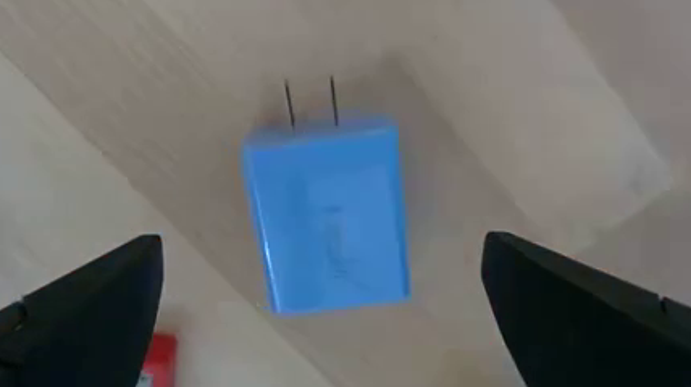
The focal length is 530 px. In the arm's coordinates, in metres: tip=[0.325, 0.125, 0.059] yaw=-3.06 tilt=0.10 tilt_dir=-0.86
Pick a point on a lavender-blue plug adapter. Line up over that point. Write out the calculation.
Lavender-blue plug adapter: pixel (326, 218)
Where the gripper would land: (326, 193)
Offset right in the picture: about 0.000 m
Offset up in the picture: about -0.008 m
Picture right, in the arm's axes = (cos(yaw), sin(yaw)) = (cos(-3.06), sin(-3.06)) = (-0.997, -0.082)
Picture up, in the arm's axes = (-sin(yaw), cos(yaw)) = (0.082, -0.997)
Move = offset right * picture right + offset up * picture up = 0.000 * (-0.997, -0.082) + (-0.008) * (0.082, -0.997) = (-0.001, 0.008) m
Target = tip + move = (0.325, 0.125) + (-0.001, 0.008) = (0.324, 0.133) m
Length of the move = sqrt((-0.001)^2 + 0.008^2) = 0.008 m
Lined up before the move (within 0.02 m)? 0.008 < 0.02, so yes
